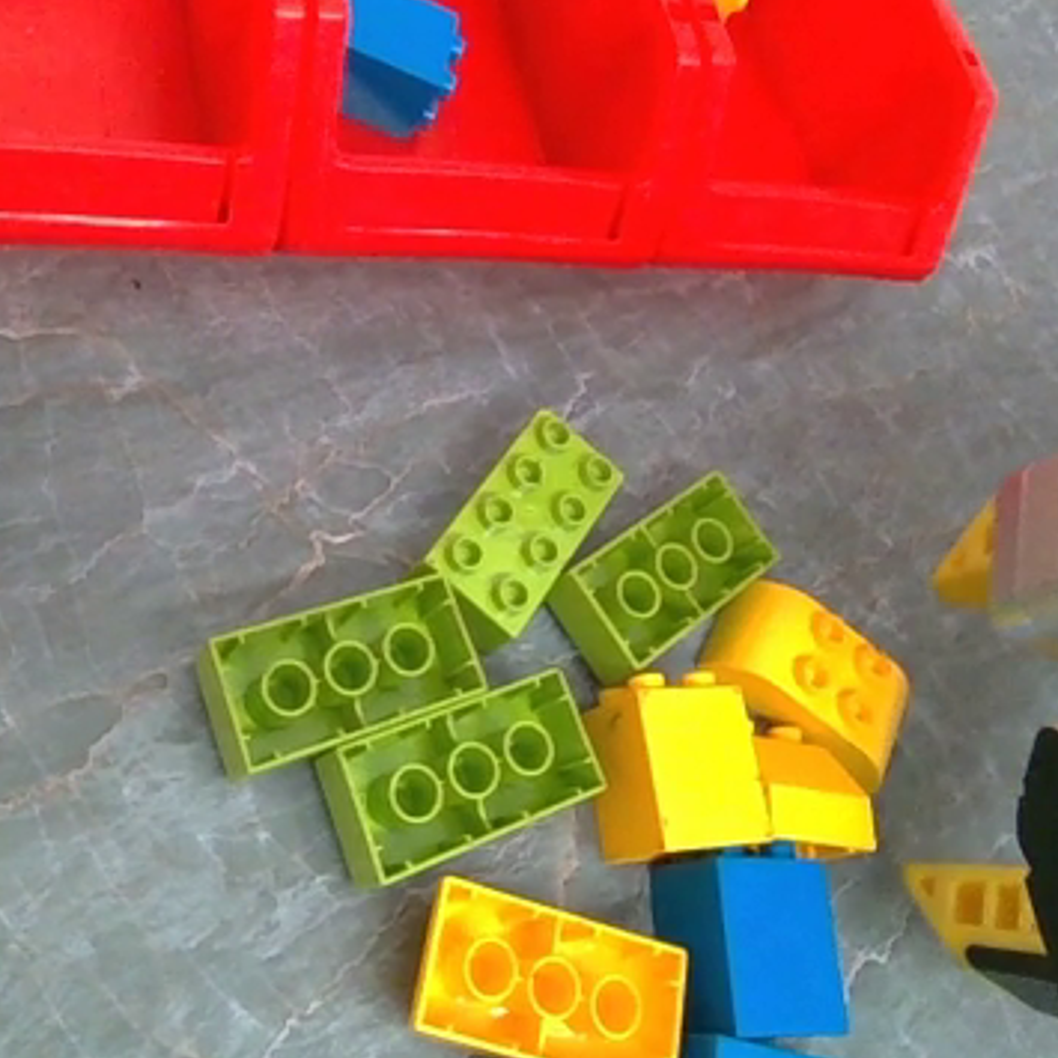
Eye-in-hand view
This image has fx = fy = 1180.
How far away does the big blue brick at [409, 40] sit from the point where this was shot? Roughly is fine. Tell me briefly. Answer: Around 14 inches.
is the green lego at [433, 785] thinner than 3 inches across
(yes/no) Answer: Yes.
